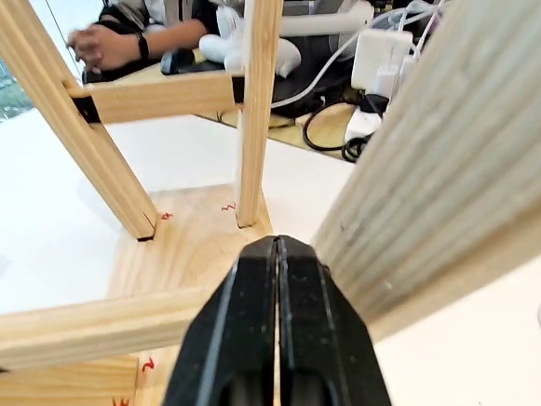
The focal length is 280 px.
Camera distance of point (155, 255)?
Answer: approximately 10.3 inches
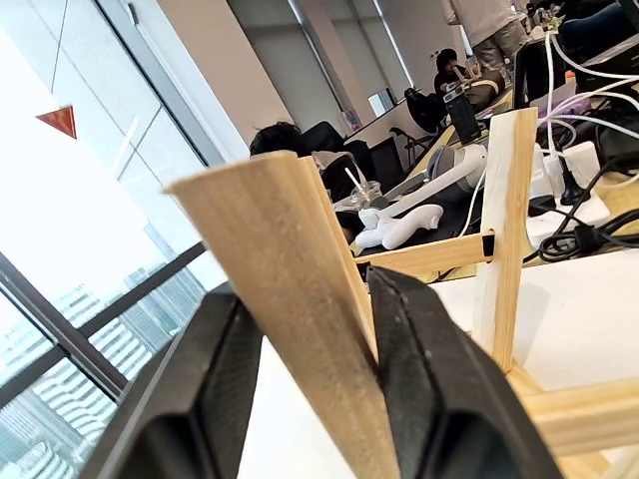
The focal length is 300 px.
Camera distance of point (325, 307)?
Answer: approximately 3.0 inches
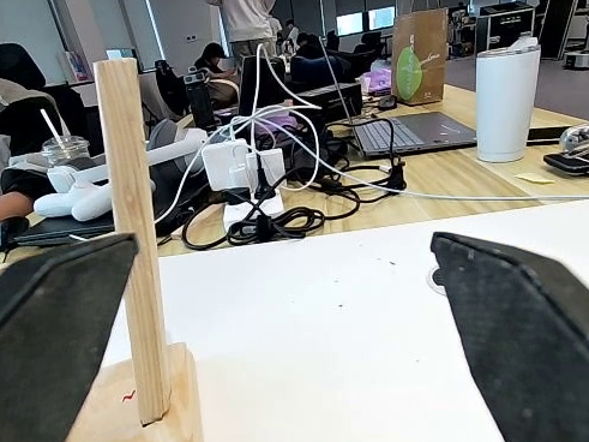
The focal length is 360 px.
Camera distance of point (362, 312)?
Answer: approximately 12.9 inches
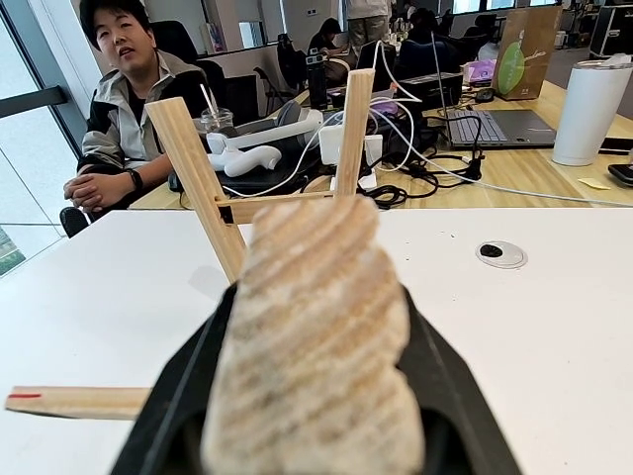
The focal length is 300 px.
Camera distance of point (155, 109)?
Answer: approximately 7.8 inches
